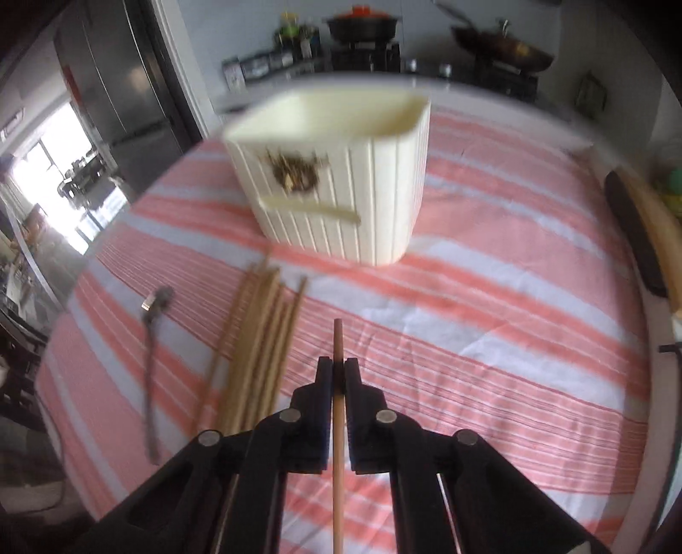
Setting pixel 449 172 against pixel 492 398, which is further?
pixel 449 172

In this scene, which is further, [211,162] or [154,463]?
[211,162]

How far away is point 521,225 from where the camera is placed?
0.237 meters

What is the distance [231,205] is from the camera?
31.5 cm

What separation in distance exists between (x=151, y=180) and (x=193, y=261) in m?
1.194

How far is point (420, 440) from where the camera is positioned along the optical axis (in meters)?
0.064

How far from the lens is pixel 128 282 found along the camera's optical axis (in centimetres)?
27.9

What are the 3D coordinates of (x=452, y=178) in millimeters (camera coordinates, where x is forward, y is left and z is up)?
(292, -151, 151)

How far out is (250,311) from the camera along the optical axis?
22.7 cm

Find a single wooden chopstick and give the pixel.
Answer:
(338,409)

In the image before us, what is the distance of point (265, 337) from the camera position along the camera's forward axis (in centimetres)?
21.4

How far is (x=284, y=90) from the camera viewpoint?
0.507 metres

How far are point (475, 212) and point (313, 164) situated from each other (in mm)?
194

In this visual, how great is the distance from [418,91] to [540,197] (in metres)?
0.344

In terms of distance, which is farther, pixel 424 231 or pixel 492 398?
pixel 424 231

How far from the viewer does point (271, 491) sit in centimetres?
4.3

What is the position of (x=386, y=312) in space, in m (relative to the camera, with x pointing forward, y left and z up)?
(0.213, -0.041, -0.015)

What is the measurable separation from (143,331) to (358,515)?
0.908 ft
